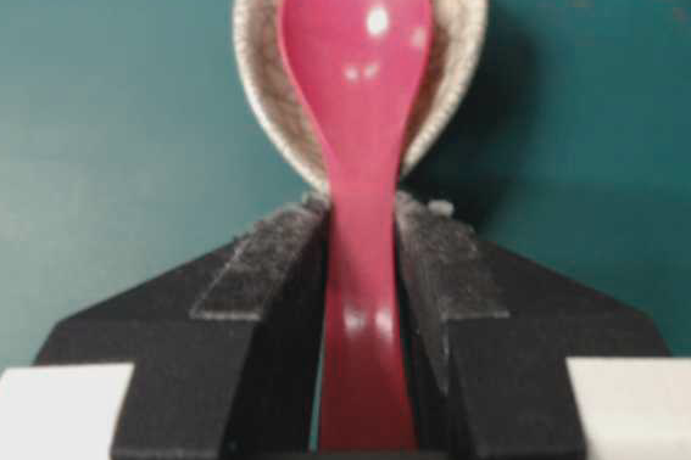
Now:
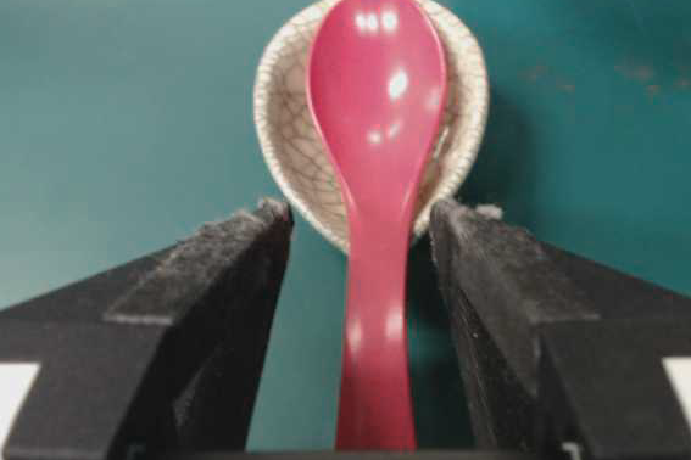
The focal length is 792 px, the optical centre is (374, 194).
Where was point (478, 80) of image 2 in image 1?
[476, 2]
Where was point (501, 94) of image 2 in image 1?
[506, 13]
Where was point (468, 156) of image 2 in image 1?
[458, 90]
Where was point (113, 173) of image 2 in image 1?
[94, 84]
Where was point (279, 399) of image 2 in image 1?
hidden
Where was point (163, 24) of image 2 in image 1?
out of view
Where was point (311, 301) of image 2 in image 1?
hidden
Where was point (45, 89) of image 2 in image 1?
out of view
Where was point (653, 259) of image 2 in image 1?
[655, 206]
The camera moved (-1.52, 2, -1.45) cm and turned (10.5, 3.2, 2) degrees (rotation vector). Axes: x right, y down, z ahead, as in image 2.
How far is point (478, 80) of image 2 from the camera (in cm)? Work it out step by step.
Same point in image 1: (476, 2)
Lens distortion: small
With the camera's turn undone = (476, 2) rotated by (-10.5, -3.2, -2) degrees = (425, 149)
Parallax in y = 149 - 80 = 69 px
Pixels from centre = 149 - 194 = -45 px
Depth = (focal length × move down - pixels from centre × move ahead) / parallax = (792 × 2 - (-45) × (-1.45)) / 69 = (1584 - 65.25) / 69 = 1518.75 / 69 = 22.0 cm
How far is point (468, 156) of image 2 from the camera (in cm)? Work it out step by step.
Same point in image 1: (458, 90)
Lens distortion: small
With the camera's turn undone = (458, 90) rotated by (-10.5, -3.2, -2) degrees = (412, 234)
Parallax in y = 234 - 156 = 78 px
Pixels from centre = 234 - 194 = 40 px
Depth = (focal length × move down - pixels from centre × move ahead) / parallax = (792 × 2 - 40 × (-1.45)) / 78 = (1584 - (-58)) / 78 = 1642 / 78 = 21.1 cm
